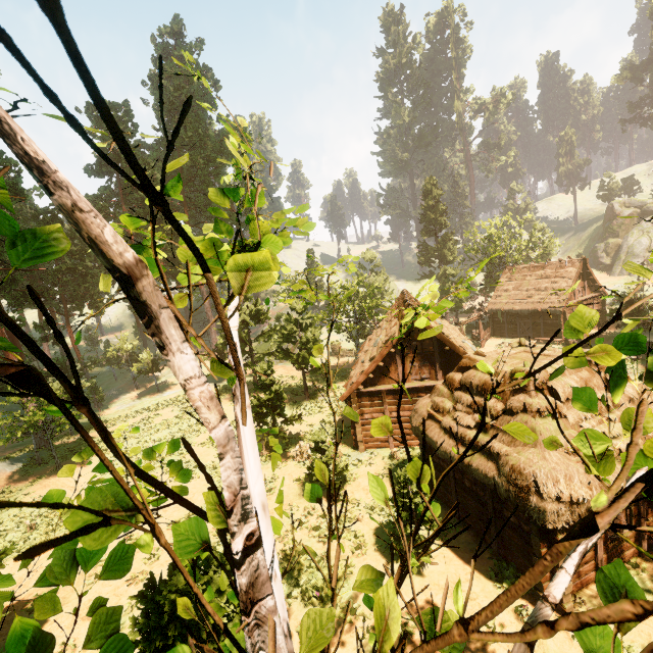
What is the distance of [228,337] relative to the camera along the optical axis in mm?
1395

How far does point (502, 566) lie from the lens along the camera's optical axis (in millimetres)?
11195

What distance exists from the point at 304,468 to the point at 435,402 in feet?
31.2

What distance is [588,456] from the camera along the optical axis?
312cm

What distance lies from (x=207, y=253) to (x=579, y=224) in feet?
324

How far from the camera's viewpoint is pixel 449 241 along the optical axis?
5434 cm

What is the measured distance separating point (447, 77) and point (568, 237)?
158 ft

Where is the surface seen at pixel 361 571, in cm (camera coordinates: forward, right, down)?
(235, 25, 176)

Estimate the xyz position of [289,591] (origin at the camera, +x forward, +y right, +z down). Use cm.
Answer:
(1166, -133, 946)

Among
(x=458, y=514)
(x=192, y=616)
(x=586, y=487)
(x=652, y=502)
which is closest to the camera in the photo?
(x=192, y=616)

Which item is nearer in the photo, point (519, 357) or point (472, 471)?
point (472, 471)

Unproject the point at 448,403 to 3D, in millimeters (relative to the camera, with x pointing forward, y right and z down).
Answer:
(13086, 4887, 3087)

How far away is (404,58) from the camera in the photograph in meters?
79.6

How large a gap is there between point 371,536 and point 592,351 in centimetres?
1390

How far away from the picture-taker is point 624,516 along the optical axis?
10.6m

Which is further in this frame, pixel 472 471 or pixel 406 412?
pixel 406 412

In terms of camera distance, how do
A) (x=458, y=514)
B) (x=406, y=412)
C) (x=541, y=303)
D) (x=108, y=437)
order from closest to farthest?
(x=108, y=437), (x=458, y=514), (x=406, y=412), (x=541, y=303)

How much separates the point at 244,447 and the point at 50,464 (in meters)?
28.9

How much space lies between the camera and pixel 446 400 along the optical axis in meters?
13.3

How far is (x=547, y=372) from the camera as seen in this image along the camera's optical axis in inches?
419

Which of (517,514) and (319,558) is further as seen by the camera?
(319,558)

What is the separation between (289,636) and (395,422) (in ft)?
59.3

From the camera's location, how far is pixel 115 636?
87.2 inches
